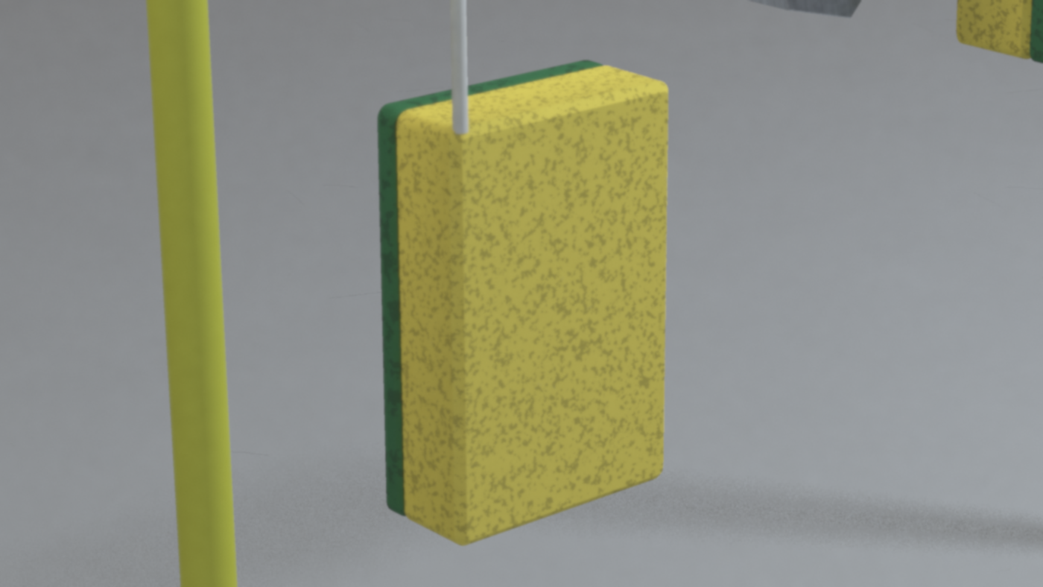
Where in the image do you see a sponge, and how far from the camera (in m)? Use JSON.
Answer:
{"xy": [523, 296], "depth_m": 0.603}

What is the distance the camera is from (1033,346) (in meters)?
1.157

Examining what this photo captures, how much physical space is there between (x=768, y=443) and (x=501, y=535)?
0.132 metres

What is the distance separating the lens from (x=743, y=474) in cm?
103.4

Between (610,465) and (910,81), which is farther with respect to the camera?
(910,81)

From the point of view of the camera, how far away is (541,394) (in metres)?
0.615

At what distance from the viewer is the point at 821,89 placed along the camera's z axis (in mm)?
1541

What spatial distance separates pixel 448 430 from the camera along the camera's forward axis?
604mm

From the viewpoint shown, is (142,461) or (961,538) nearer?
(961,538)

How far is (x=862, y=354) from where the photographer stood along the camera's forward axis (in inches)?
45.27

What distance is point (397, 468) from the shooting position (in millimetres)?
623

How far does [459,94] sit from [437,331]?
0.055 metres

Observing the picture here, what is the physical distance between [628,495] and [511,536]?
2.19 inches

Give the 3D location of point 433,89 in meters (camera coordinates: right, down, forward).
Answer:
(-0.050, -0.115, 1.549)

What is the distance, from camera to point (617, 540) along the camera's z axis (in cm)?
97.9

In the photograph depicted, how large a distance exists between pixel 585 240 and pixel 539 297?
17 millimetres

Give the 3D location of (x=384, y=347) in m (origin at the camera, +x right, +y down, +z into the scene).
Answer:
(-0.031, 0.012, 0.616)

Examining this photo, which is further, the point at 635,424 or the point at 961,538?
the point at 961,538
